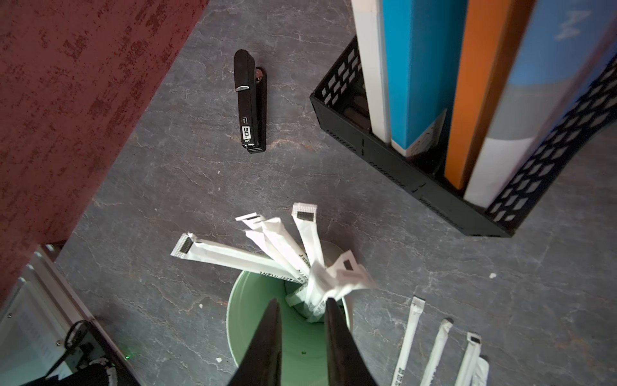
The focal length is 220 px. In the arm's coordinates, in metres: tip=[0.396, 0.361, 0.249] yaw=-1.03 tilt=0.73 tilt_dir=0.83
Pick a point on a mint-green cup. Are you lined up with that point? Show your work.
Mint-green cup: pixel (255, 288)
Going straight down, the gripper lands at: (345, 265)
Error right in the picture ≈ -0.080 m
Error up in the picture ≈ -0.014 m
Picture right, in the arm's axes = (cos(yaw), sin(yaw)) = (cos(-1.03), sin(-1.03)) = (0.515, -0.857)
Picture up, in the arm's axes = (-sin(yaw), cos(yaw)) = (0.857, 0.515)
Move = error right × picture right + error up × picture up = -0.080 × (0.515, -0.857) + (-0.014) × (0.857, 0.515) = (-0.053, 0.061) m
Goal = tip + move = (0.396, 0.361) + (-0.053, 0.061) = (0.343, 0.422) m
Length of the move = √((-0.053)² + 0.061²) = 0.081 m
Lined up (within 0.02 m)? 0.081 ≥ 0.02, so no
